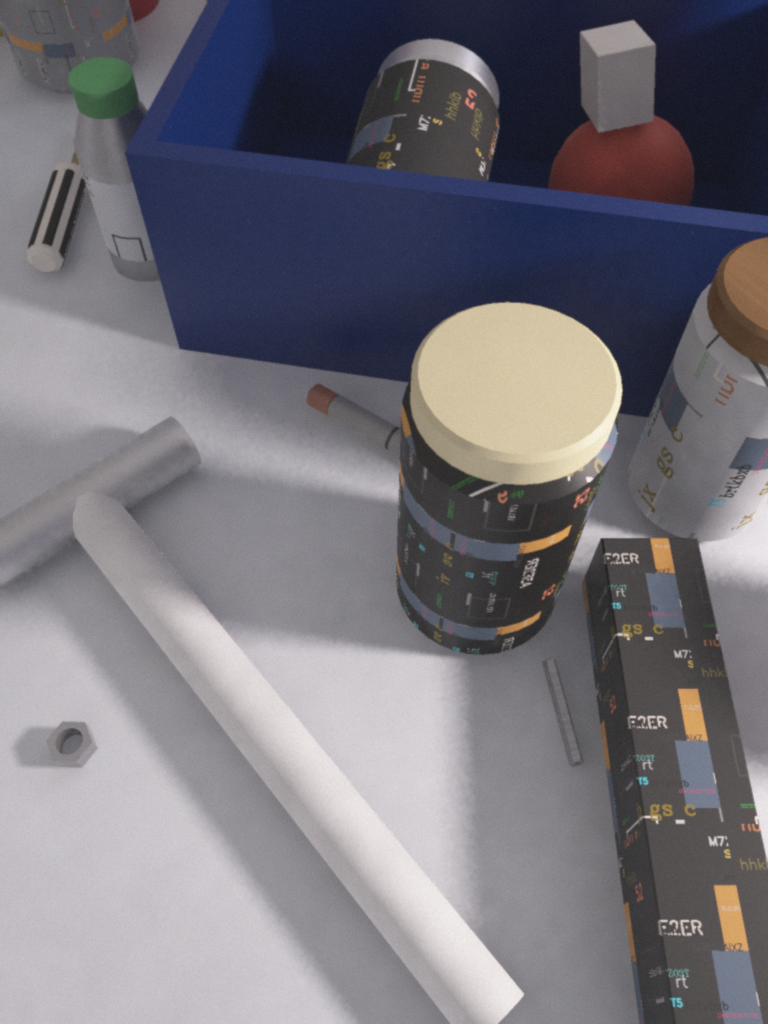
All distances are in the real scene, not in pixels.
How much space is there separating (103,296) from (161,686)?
0.780 feet

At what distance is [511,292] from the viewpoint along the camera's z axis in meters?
0.397

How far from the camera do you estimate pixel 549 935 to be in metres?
0.322

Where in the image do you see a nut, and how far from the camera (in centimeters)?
(63, 735), 35.6 centimeters

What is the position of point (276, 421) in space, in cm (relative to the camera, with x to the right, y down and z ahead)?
(-5.4, -4.6, 44.8)

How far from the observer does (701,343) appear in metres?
0.328

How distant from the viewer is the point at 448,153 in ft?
1.364

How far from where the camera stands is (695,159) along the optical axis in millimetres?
532

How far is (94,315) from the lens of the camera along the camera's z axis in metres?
0.487

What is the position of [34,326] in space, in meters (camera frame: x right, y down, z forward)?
(-0.191, -0.101, 0.482)

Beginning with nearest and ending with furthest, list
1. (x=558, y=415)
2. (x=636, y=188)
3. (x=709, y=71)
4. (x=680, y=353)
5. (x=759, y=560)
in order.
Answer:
(x=558, y=415) → (x=680, y=353) → (x=759, y=560) → (x=636, y=188) → (x=709, y=71)

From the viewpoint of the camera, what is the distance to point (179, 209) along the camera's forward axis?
392 millimetres

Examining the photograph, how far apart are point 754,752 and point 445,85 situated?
33.5cm

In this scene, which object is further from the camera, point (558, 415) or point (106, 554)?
point (106, 554)

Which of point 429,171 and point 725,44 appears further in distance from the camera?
point 725,44

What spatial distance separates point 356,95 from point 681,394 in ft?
1.019

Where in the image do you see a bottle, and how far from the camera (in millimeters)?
(106,161), 435 millimeters

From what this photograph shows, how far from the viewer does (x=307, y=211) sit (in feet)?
1.247

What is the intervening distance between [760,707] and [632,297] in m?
0.183
